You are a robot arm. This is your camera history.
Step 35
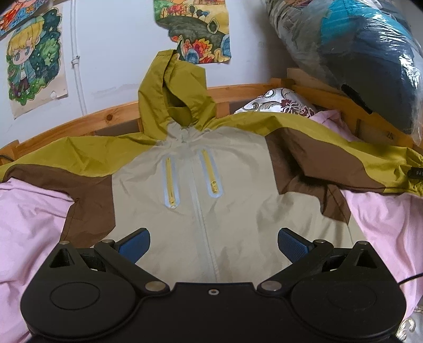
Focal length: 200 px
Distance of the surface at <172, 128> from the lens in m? 0.558
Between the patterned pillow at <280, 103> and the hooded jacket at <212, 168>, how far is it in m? 0.297
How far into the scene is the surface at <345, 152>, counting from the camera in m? 0.342
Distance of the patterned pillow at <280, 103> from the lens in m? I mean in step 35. 0.533
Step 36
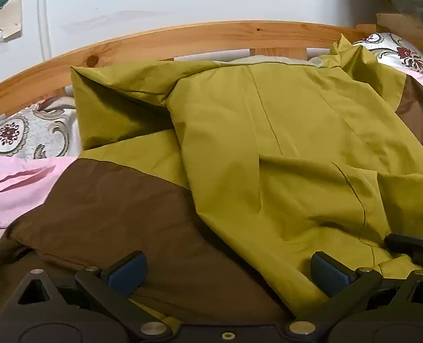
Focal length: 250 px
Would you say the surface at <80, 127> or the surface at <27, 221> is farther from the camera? surface at <80, 127>
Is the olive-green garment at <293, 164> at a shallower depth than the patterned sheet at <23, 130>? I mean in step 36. yes
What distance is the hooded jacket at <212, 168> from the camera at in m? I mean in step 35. 0.464
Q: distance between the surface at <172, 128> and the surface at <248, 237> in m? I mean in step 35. 0.387
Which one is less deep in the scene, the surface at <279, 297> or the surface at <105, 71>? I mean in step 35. surface at <279, 297>
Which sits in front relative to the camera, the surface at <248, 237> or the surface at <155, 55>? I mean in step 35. surface at <248, 237>
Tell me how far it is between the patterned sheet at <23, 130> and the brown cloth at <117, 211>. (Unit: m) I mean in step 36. 0.234
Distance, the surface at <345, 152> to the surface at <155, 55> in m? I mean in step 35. 0.614
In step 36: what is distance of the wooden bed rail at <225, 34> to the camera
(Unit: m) 0.386
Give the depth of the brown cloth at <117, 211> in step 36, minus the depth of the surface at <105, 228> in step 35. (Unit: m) -0.155
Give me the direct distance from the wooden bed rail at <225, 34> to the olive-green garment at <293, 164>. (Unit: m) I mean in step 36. 0.323
